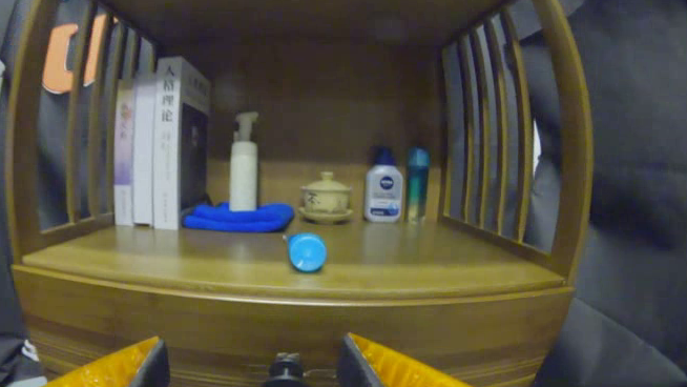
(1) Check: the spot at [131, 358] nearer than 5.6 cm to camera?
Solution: No.
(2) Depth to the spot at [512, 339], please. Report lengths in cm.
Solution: Looks like 25.6 cm.
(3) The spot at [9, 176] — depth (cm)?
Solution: I'd say 20.0 cm.
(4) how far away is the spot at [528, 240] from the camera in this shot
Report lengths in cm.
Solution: 35.7 cm.
